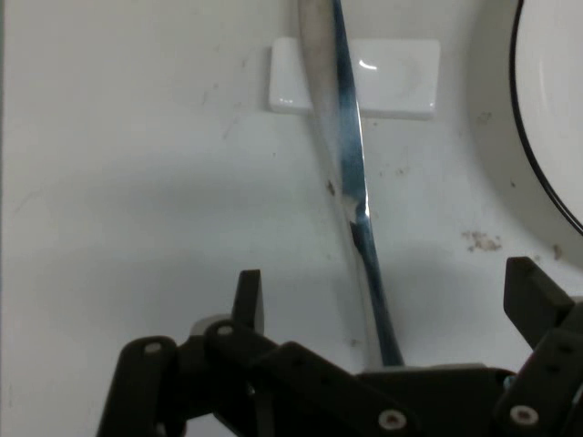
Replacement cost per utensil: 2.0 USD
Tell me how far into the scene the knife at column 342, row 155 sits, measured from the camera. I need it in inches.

I'd estimate 9.8 inches.

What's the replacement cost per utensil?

The replacement cost is 2.0 USD per utensil.

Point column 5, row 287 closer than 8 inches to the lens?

No

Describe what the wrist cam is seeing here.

A shiny metal table knife lies across a small white rectangular rest on a white surface with some brownish crumbs or marks. Part of a round white dish with a black rim shows at the right edge. The black gripper fingers are open at the bottom of the view.

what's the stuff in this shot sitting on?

A white, slightly dirty surface

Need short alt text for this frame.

An open black gripper over a metal knife propped on a small white rest.

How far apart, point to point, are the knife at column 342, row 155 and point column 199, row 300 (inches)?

Around 3.9 inches.

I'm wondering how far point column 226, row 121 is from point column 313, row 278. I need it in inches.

About 3.4 inches.

